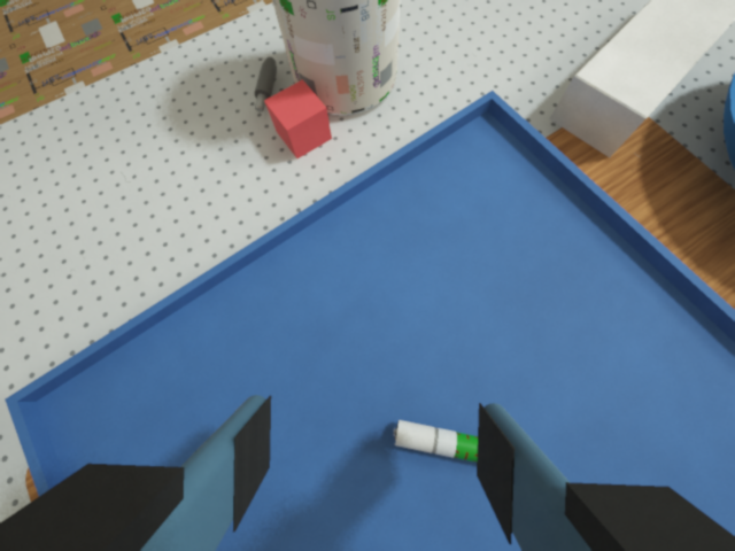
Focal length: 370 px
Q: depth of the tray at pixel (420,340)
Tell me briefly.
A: Along the camera's viewing axis, the tray at pixel (420,340) is 18.3 cm out.
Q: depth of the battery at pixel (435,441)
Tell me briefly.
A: Along the camera's viewing axis, the battery at pixel (435,441) is 15.8 cm out.
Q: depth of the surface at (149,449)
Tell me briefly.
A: Along the camera's viewing axis, the surface at (149,449) is 17.1 cm out.
